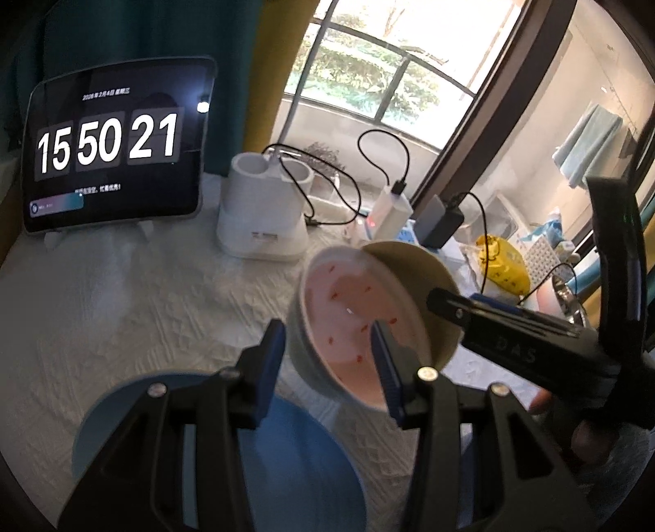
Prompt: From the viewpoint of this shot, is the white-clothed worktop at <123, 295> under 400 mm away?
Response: Yes

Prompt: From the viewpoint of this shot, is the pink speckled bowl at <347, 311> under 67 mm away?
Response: No

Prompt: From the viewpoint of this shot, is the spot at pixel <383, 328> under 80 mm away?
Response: No

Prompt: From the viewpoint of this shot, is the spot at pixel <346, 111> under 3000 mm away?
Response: Yes

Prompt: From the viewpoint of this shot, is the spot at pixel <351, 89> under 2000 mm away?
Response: Yes

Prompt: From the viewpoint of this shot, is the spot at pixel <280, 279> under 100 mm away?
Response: No

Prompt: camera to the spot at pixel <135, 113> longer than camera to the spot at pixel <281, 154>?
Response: No

